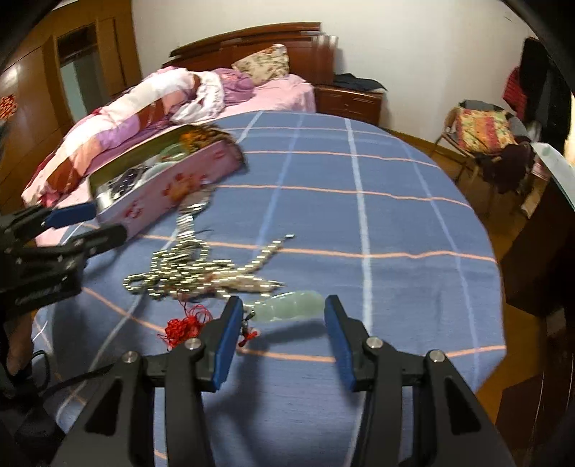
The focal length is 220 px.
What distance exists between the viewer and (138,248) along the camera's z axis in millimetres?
197

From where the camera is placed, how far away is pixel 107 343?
0.404 feet

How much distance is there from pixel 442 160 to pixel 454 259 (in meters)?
1.999

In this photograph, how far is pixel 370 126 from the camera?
356mm

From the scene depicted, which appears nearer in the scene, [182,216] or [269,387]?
[269,387]

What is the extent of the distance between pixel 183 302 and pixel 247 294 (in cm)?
5.3

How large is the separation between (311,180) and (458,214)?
0.185 meters

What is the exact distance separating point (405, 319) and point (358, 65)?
7.002 ft

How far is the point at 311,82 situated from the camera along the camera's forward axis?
1.443 m

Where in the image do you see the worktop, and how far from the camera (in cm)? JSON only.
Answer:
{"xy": [359, 216], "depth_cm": 20.7}

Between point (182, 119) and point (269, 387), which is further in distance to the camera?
point (182, 119)

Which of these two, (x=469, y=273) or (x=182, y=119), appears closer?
(x=469, y=273)

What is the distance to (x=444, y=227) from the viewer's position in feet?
0.599

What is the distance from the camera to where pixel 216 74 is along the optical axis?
1.036 m

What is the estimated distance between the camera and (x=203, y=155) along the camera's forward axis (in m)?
0.232

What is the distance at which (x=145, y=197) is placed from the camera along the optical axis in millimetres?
200

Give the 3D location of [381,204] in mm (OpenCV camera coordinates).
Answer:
(108, -45, 216)

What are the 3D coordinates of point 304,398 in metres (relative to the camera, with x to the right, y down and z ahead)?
(0.013, 0.087, 0.104)
